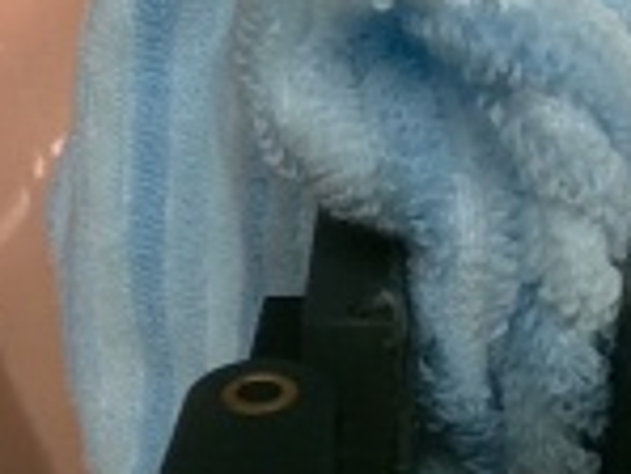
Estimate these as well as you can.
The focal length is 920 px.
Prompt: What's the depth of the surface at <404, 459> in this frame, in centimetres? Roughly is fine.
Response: About 8cm

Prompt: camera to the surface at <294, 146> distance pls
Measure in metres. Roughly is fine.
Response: About 0.09m

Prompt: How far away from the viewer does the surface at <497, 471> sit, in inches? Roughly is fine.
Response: About 3in

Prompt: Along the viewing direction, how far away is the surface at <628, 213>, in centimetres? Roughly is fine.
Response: About 8cm

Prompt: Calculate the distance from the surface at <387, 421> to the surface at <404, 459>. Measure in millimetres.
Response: About 5mm

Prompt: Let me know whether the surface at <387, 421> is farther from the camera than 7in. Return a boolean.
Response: False

